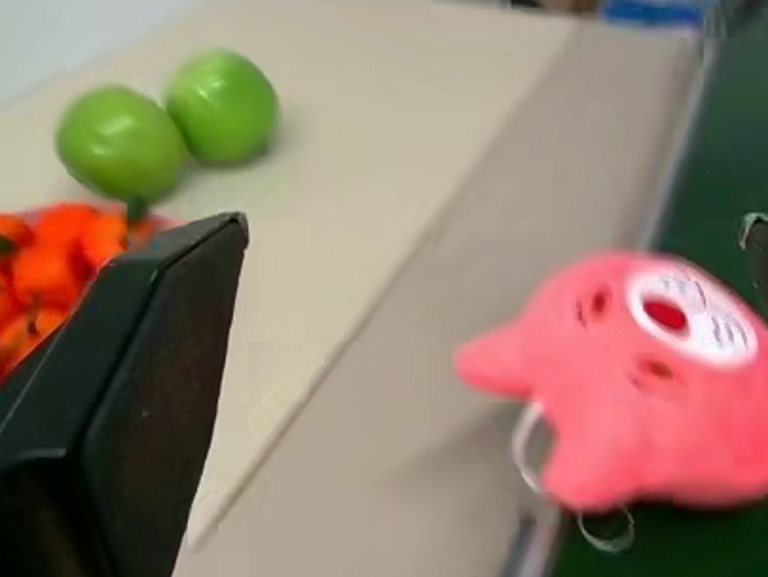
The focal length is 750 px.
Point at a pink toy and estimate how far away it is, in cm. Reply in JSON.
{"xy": [643, 361], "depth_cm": 22.1}
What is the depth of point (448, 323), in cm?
38.8
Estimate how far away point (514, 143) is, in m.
0.528
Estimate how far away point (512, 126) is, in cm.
54.5
